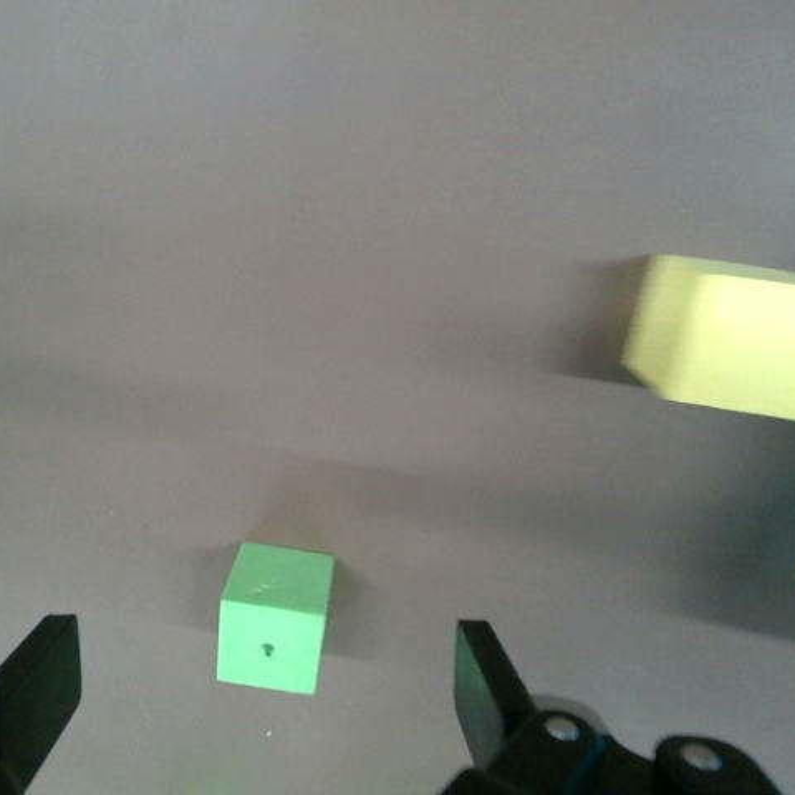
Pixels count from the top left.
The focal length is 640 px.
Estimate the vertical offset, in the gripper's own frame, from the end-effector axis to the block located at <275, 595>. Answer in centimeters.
Down by 7.8 centimeters.

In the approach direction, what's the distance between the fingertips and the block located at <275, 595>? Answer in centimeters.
Approximately 20.3 centimeters.

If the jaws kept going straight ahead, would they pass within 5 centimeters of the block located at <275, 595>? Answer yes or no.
No

